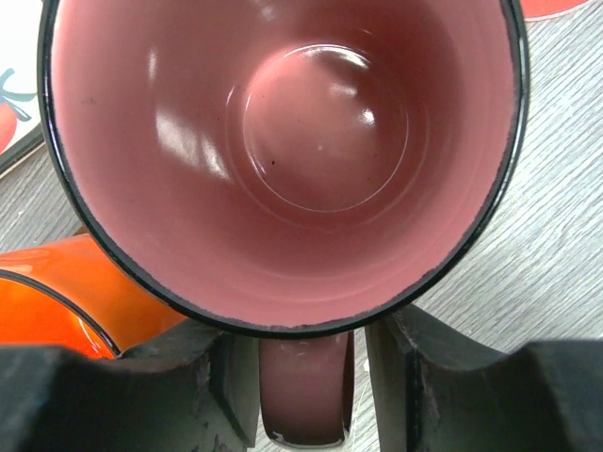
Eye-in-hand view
Quick check: the orange cup at pixel (48,294) or the pink mug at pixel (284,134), which is closer to the claw?
a) the orange cup b) the pink mug
-> b
